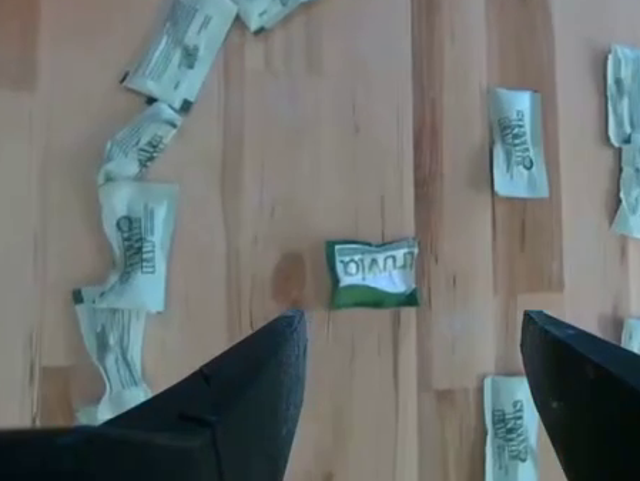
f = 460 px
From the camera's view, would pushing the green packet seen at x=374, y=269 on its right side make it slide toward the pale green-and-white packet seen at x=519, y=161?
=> no
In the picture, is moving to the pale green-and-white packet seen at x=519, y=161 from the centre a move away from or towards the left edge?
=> away from
